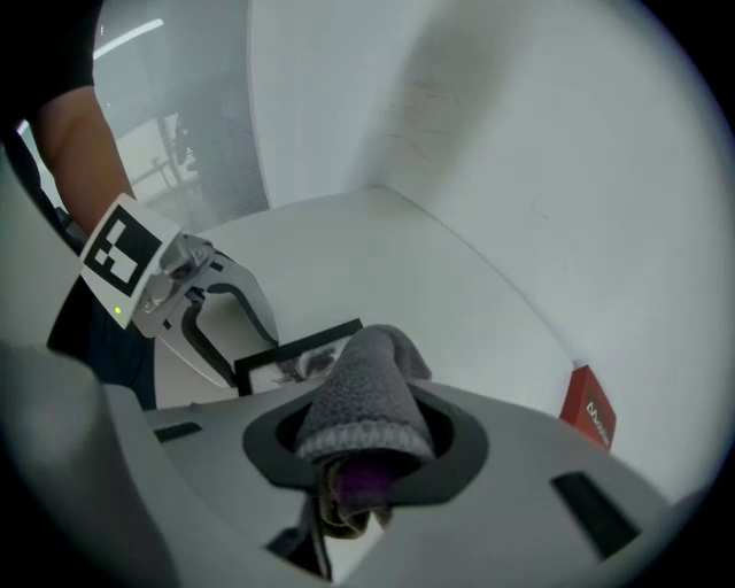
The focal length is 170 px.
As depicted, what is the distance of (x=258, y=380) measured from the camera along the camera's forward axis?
157 millimetres

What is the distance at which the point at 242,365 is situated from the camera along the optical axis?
0.159 meters

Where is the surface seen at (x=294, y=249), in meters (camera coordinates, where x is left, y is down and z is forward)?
(0.130, -0.074, 0.285)

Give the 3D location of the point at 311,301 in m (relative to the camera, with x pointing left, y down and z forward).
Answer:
(0.078, 0.013, 0.229)

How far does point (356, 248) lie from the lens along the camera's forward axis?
300 mm

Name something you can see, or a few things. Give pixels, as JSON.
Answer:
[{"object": "cloth", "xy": [369, 395]}, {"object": "red box", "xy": [589, 417]}]

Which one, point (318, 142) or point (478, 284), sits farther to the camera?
point (318, 142)

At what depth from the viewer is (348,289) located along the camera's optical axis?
24.6cm

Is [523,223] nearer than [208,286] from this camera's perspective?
No

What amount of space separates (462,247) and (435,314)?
19.2cm

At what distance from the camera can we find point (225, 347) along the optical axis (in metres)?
0.175

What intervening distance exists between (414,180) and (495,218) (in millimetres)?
235

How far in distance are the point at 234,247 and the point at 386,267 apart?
289 millimetres

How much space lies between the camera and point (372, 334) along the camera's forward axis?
12.0cm

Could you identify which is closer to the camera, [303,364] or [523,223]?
[303,364]

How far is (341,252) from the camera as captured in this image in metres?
0.292

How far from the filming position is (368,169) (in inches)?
20.76

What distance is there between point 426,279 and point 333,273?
0.148 m
